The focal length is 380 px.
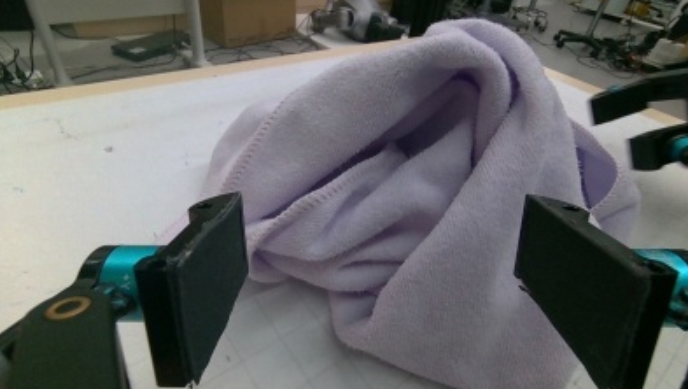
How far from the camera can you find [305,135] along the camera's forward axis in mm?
157

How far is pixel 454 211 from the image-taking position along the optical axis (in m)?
0.14

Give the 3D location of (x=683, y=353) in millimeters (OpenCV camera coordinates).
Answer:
(175, 81, 193)

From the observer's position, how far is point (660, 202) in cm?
30.1

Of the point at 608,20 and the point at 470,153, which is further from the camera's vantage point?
the point at 608,20

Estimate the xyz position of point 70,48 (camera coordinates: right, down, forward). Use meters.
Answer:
(-1.411, -0.755, 1.958)

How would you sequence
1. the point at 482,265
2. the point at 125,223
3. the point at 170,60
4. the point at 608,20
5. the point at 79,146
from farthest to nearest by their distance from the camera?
the point at 608,20
the point at 170,60
the point at 79,146
the point at 125,223
the point at 482,265

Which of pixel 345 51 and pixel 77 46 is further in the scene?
pixel 77 46

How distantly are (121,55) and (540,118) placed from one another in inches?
89.90

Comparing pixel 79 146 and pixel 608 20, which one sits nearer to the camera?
pixel 79 146

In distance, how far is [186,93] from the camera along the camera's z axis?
1.151ft

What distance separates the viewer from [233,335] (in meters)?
0.17

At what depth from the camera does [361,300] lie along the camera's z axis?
6.90 inches

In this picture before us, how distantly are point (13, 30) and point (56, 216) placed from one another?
2.56 metres

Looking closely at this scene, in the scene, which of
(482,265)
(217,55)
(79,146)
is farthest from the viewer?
(217,55)

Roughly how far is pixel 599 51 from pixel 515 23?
72.0 cm

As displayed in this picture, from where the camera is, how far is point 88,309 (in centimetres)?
6.0

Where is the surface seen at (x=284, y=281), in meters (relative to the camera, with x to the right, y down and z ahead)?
(-0.031, 0.045, 0.199)

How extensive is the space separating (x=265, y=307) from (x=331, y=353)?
3.9 cm

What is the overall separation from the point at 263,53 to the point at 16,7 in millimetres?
1265

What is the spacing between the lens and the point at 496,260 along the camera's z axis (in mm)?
143

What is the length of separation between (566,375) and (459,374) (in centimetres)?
4.3

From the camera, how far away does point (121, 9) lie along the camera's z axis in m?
1.57
